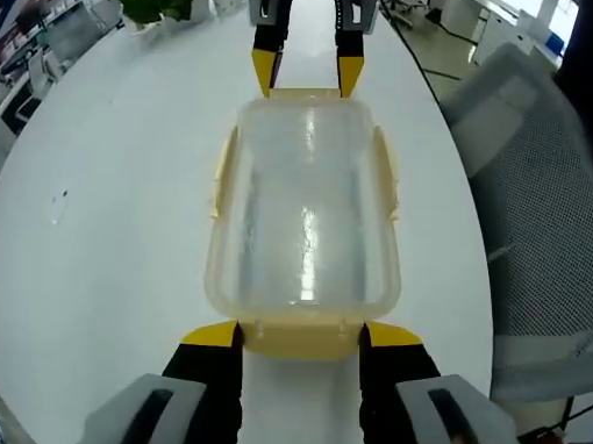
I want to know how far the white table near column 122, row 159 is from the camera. 28.9 centimeters from the camera.
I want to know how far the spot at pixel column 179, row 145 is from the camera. 29.0 centimeters from the camera.
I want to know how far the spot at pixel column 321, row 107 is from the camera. 20.0 centimeters from the camera.
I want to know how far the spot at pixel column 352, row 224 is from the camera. 19.4 centimeters from the camera.
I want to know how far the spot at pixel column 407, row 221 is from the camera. 23.6 centimeters from the camera.
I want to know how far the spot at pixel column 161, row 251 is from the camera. 23.2 centimeters from the camera.
